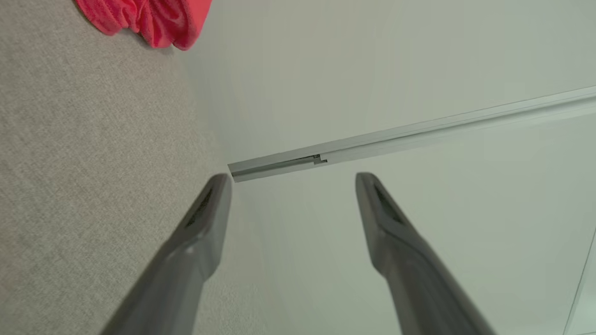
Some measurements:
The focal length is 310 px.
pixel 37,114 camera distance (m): 0.172
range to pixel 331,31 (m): 0.650
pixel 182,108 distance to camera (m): 0.366
